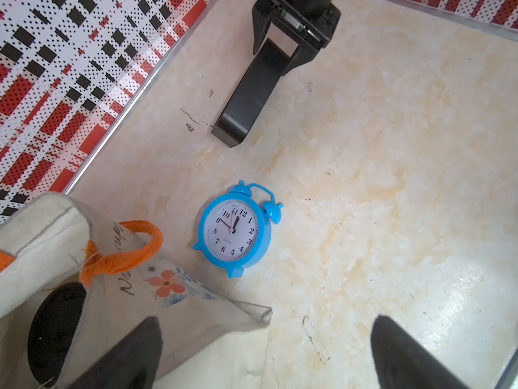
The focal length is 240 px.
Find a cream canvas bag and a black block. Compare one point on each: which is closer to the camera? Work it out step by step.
Cream canvas bag: pixel (32, 235), depth: about 21.7 cm
Black block: pixel (252, 93), depth: about 34.3 cm
Comparison: 21.7 < 34.3
Answer: cream canvas bag
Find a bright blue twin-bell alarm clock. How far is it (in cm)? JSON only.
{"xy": [235, 228], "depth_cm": 35.8}
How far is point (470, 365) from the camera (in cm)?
27.6
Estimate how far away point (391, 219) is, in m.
0.334
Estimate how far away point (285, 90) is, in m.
0.427
